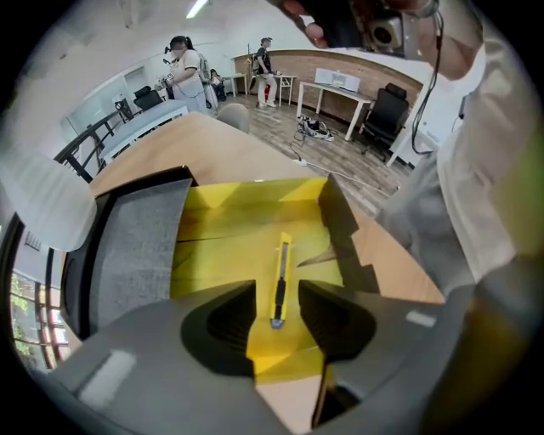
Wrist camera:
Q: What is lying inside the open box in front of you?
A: A utility knife is lying inside the box.
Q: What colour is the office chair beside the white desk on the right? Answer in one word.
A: Black
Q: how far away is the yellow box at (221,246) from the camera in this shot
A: approx. 6.0 inches
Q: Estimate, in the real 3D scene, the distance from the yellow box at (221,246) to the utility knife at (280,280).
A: approx. 3.3 inches
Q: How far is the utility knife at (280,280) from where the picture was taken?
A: approx. 5.1 inches
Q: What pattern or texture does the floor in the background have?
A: The floor has a wood-plank pattern.
